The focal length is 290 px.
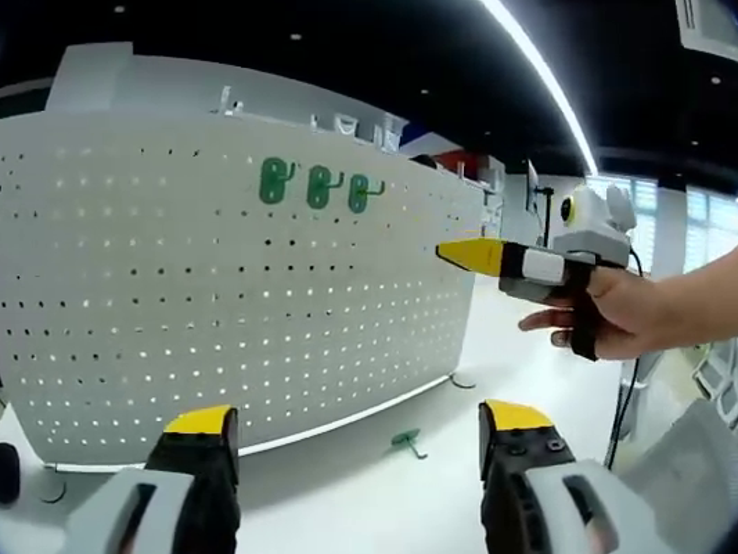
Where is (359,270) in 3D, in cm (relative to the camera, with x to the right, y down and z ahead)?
(-1.1, -0.7, 34.7)

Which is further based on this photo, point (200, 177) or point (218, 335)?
point (218, 335)

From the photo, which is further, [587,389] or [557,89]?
[557,89]

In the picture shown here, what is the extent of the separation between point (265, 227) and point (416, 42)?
2769 mm

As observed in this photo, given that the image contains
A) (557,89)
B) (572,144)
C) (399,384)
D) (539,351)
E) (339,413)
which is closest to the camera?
(339,413)

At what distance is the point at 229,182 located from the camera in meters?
0.230

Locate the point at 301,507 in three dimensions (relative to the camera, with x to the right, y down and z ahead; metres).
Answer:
(-0.067, 0.241, 0.230)

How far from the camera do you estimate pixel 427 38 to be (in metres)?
1.931

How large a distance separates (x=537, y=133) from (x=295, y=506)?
4851 millimetres

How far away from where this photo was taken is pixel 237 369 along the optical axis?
270 mm

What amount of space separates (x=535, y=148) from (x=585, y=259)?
16.760 feet

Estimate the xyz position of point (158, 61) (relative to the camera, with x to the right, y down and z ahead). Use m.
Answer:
(-1.913, -1.984, 1.599)

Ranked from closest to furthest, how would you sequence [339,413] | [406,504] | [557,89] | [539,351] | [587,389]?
[406,504] < [339,413] < [587,389] < [539,351] < [557,89]

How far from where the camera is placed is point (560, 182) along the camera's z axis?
469.8cm

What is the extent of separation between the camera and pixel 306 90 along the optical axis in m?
2.629

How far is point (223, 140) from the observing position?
21.6 centimetres

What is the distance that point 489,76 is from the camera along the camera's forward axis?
2413 millimetres

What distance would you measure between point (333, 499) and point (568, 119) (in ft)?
12.702

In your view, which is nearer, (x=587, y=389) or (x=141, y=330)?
(x=141, y=330)

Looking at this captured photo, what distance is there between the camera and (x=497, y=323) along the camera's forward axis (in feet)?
3.088

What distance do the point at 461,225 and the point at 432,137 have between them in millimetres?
4098

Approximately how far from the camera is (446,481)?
0.932 feet

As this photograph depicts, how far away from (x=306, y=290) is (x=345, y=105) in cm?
331.4
